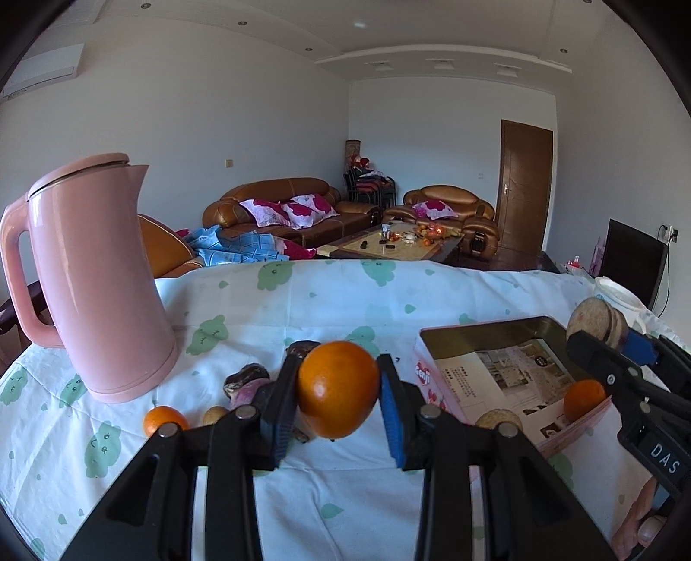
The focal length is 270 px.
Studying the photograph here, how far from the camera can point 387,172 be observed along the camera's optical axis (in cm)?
408.6

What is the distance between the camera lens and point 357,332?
30.4 cm

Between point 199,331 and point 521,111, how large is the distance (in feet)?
15.749

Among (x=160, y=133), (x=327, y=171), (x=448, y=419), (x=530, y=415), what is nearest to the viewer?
(x=448, y=419)

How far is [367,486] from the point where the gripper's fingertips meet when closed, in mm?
99

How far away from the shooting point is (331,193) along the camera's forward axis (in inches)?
140.55

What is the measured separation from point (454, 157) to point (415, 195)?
38.33 inches

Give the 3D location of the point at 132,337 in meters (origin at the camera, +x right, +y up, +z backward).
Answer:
(-0.196, -0.040, -0.194)

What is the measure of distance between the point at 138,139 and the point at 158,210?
72.5 centimetres

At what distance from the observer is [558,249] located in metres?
2.751

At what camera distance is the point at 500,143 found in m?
3.023

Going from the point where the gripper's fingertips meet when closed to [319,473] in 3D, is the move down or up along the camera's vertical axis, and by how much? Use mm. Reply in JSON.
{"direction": "down", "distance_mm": 90}

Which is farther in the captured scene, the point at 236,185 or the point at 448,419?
the point at 236,185

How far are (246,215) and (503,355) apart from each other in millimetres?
2403

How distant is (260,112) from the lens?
2.507 meters

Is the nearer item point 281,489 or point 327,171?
point 281,489

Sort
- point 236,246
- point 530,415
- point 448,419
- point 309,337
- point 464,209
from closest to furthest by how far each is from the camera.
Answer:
point 448,419 < point 530,415 < point 309,337 < point 236,246 < point 464,209

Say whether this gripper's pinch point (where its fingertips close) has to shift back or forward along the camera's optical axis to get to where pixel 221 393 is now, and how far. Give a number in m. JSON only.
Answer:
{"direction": "forward", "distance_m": 0.087}

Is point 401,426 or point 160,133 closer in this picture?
point 401,426

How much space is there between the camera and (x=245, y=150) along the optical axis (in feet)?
8.326

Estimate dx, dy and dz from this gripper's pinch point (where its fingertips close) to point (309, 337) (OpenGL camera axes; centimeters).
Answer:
(-3.2, -1.3, -16.6)

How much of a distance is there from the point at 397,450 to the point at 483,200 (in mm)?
4129

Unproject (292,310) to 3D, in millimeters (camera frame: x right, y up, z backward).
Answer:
(-55, -19, -313)

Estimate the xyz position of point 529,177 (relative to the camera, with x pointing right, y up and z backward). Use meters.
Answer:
(3.003, 1.854, -3.020)

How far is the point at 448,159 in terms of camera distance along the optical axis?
11.574ft

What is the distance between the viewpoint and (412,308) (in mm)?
318

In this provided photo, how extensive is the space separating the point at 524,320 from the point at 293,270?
0.296 m
